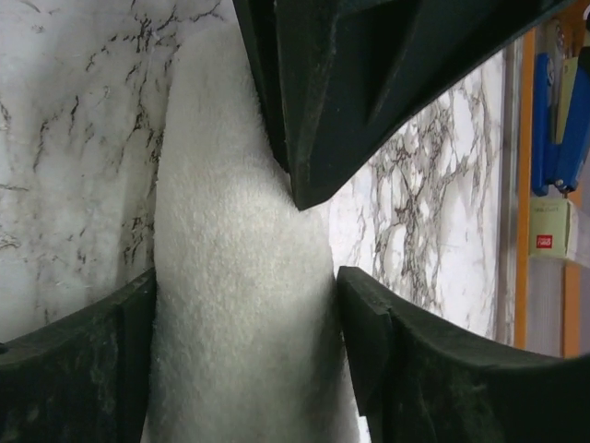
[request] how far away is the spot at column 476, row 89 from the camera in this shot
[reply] Roughly 36.4 centimeters.
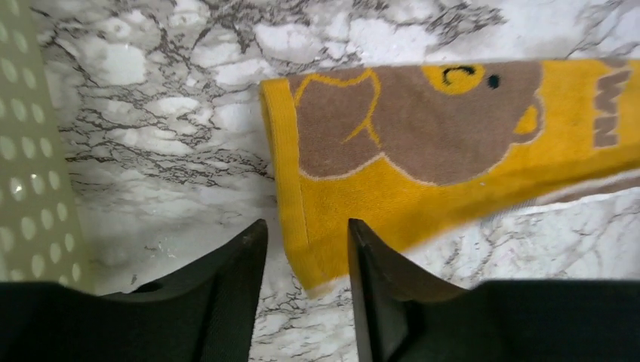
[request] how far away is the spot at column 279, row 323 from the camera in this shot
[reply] Roughly 21.5 centimeters.
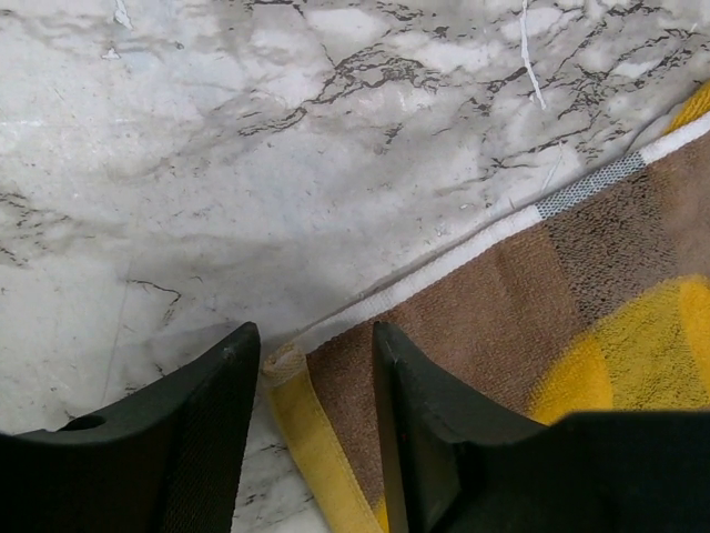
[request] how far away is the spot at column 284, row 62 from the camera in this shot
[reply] Roughly 14.0 centimeters.
